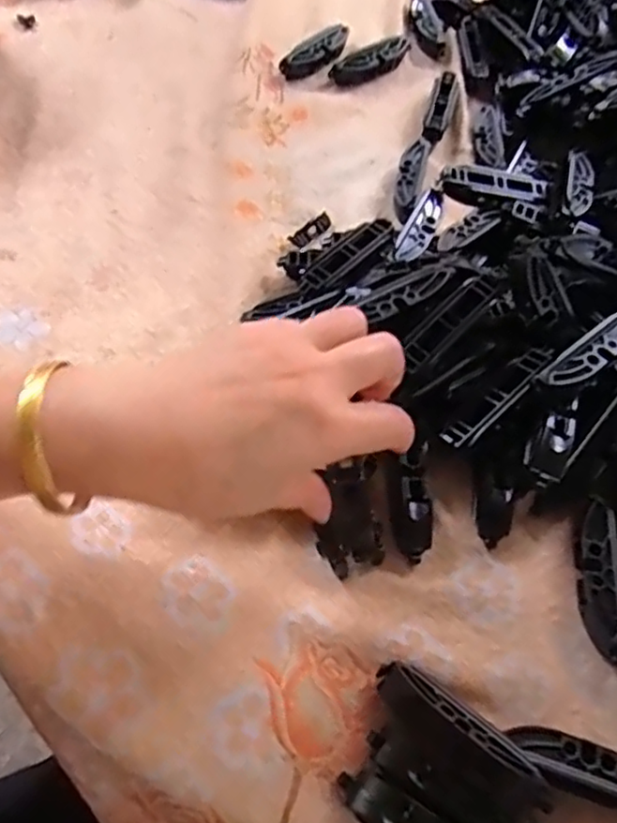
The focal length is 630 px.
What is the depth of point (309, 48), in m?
0.507
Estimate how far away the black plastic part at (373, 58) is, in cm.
51.7
